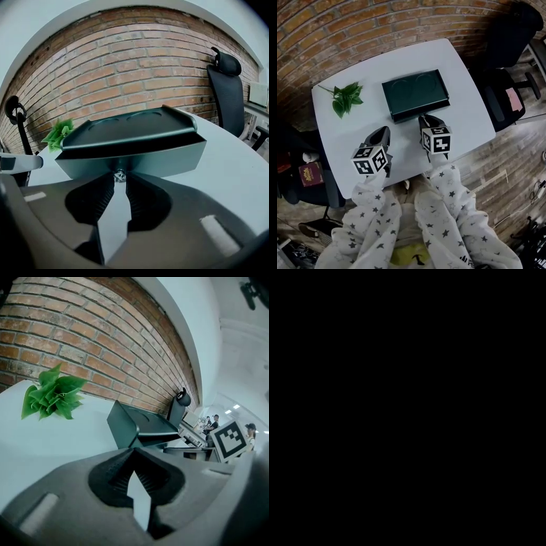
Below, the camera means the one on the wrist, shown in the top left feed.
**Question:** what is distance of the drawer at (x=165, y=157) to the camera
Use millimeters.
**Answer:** 108 mm

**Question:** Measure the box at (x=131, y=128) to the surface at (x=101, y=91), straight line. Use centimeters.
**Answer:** 35.6 cm

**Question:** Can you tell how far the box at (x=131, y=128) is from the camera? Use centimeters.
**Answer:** 14.3 cm

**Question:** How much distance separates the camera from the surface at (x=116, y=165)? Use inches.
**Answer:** 4.2 in

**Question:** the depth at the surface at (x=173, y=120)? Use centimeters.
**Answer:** 14.2 cm

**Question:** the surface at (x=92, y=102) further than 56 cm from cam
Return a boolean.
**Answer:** false

